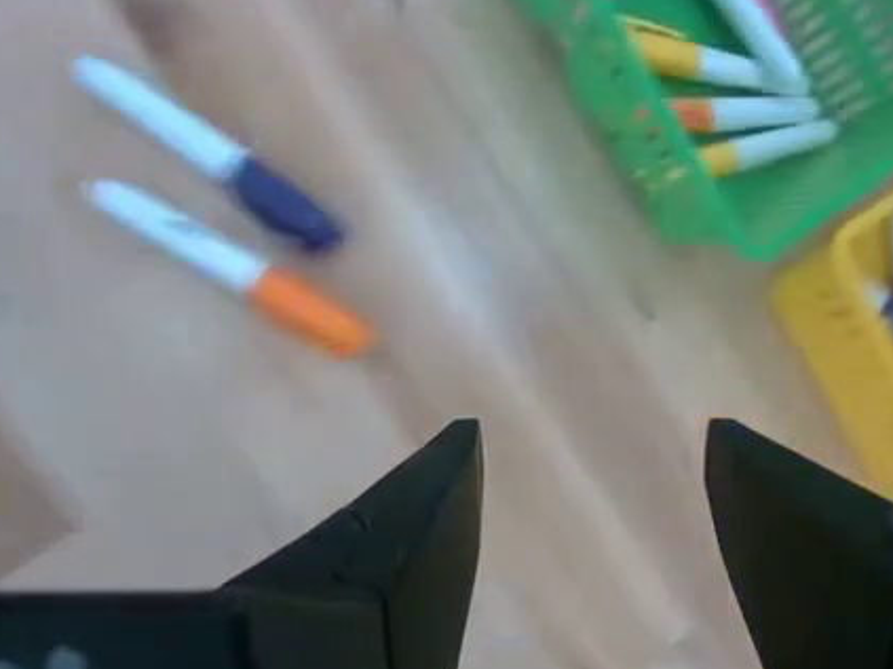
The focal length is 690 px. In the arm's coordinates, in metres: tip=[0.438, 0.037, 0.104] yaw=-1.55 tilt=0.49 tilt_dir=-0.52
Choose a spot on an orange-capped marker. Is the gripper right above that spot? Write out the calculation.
Orange-capped marker: pixel (231, 264)
Spot straight below the gripper: (462, 401)
Offset right in the image ~ -0.070 m
Offset up in the image ~ 0.040 m
Image right, in the arm's axes = (cos(yaw), sin(yaw)) = (cos(-1.55), sin(-1.55)) = (0.021, -1.000)
Image up, in the arm's axes = (-sin(yaw), cos(yaw)) = (1.000, 0.021)
Move = offset right * image right + offset up * image up = -0.070 * (0.021, -1.000) + 0.040 * (1.000, 0.021) = (0.039, 0.071) m
Target = tip + move = (0.438, 0.037) + (0.039, 0.071) = (0.477, 0.108) m
Distance to move = sqrt(0.039**2 + 0.071**2) = 0.081 m
Lined up (within 0.02 m)? 0.081 >= 0.02, so no
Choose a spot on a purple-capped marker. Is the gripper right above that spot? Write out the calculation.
Purple-capped marker: pixel (210, 148)
Spot straight below the gripper: (462, 401)
Offset right in the image ~ -0.077 m
Offset up in the image ~ 0.075 m
Image right, in the arm's axes = (cos(yaw), sin(yaw)) = (cos(-1.55), sin(-1.55)) = (0.021, -1.000)
Image up, in the arm's axes = (-sin(yaw), cos(yaw)) = (1.000, 0.021)
Move = offset right * image right + offset up * image up = -0.077 * (0.021, -1.000) + 0.075 * (1.000, 0.021) = (0.073, 0.079) m
Target = tip + move = (0.438, 0.037) + (0.073, 0.079) = (0.511, 0.116) m
Distance to move = sqrt(0.073**2 + 0.079**2) = 0.108 m
Lined up (within 0.02 m)? 0.108 >= 0.02, so no
